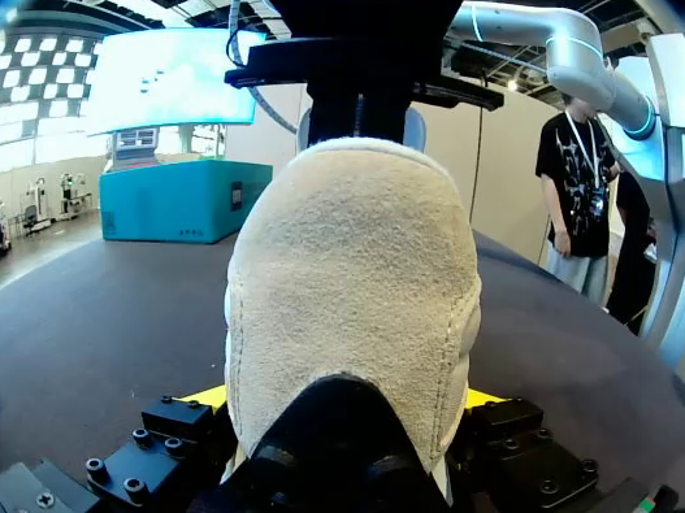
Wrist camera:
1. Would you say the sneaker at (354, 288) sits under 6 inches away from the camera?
Yes.
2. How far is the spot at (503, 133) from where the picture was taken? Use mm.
1833 millimetres.
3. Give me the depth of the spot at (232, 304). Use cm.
7.3 centimetres.
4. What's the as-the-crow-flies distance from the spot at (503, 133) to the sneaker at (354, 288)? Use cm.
244.6 centimetres.
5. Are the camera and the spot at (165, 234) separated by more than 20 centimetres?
Yes.
